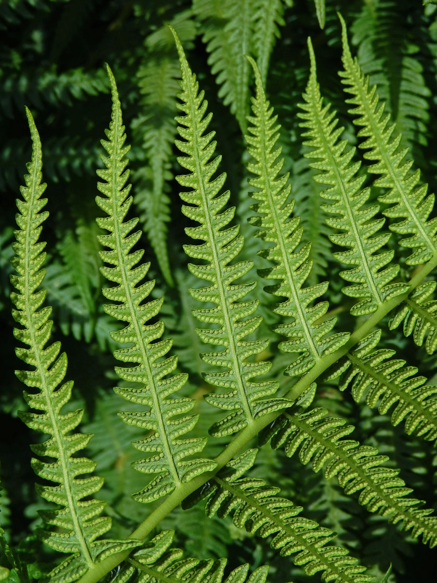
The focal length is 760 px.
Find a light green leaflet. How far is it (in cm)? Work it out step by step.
Position in the image: (142, 332)
Edge pixels: (108, 67), (172, 489)
Span in pixels = √((172 - 108)² + (489 - 67)²) = 427 px
Actual span ≈ 11.7 cm
Depth = focal length × actual span / span in pixels = 760 × 11.7 / 427 = 20.8 cm
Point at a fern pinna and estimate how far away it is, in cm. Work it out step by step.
Position in the image: (53, 400)
Edge pixels: (28, 113), (77, 574)
Span in pixels = √((77 - 28)² + (574 - 113)²) = 464 px
Actual span ≈ 12.5 cm
Depth = focal length × actual span / span in pixels = 760 × 12.5 / 464 = 20.5 cm
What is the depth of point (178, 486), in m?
0.206
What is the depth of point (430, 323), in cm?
21.7
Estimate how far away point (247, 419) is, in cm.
21.2
